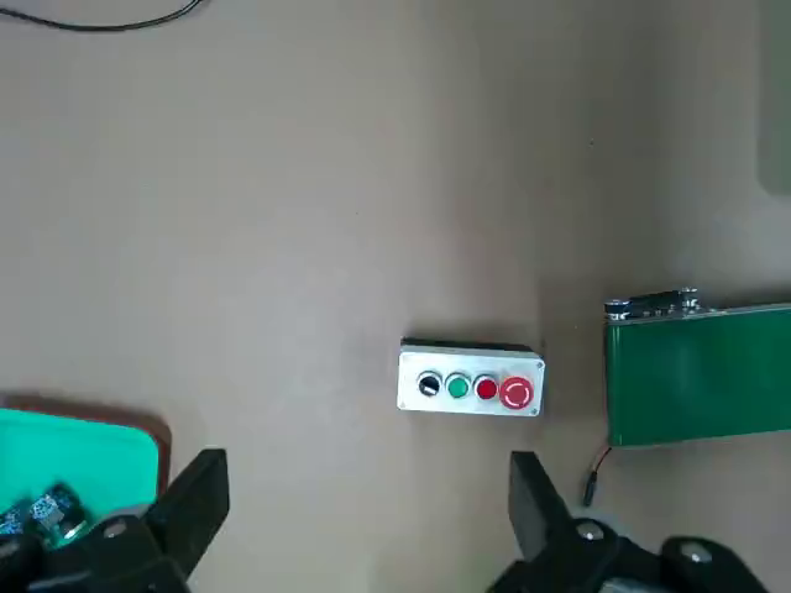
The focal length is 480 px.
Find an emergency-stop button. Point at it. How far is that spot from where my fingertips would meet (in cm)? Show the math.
Where the fingertips would meet: pixel (372, 458), depth ≈ 15.6 cm
Emergency-stop button: pixel (514, 389), depth ≈ 54.7 cm
Forward = object depth - fingertip depth = 54.7 - 15.6 = 39.1 cm
Right of the fingertips ≈ 14.2 cm
Down from the fingertips ≈ 4.8 cm
Total distance = sqrt(forward^2 + right^2 + down^2) = sqrt(39.1^2 + 14.2^2 + 4.8^2) = 41.9 cm
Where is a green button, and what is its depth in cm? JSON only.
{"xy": [457, 386], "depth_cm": 55.5}
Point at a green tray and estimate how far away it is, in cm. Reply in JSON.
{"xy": [108, 462], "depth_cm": 64.2}
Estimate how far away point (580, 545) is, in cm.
9.2
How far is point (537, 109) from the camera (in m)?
0.58
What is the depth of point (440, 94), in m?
0.57
